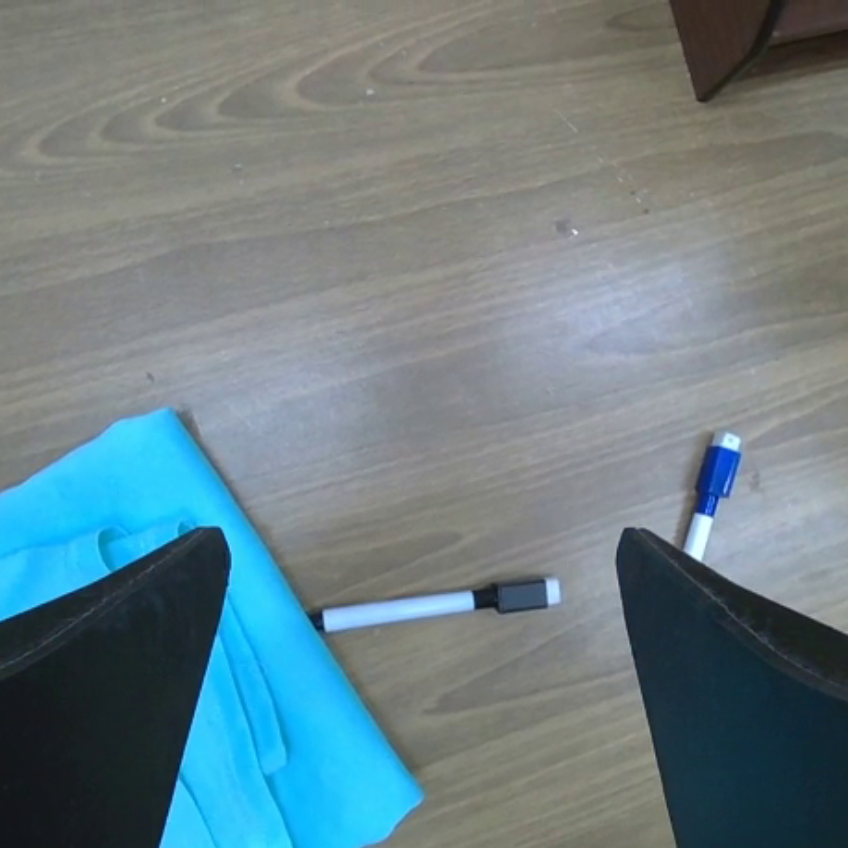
Where along the depth axis is the blue-capped marker at 724,454, counting from the camera?
Answer:
Around 0.339 m.
Along the tool's pointing axis, how far past the tip is the teal cloth at 291,778?
Answer:
Around 0.007 m.
Gripper needs to go left or right to reach the blue-capped marker at 724,454?
Answer:
Right.
